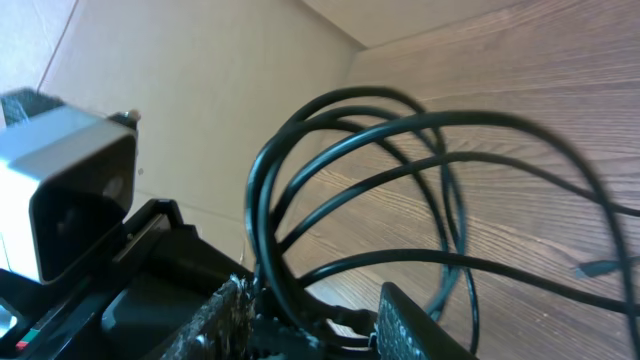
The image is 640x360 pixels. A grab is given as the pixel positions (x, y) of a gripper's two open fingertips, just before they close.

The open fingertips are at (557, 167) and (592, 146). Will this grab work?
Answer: Yes

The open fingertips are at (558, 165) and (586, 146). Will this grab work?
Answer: Yes

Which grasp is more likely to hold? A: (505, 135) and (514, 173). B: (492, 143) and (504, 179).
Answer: B

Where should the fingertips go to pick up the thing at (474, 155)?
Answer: [[490, 170], [498, 149]]

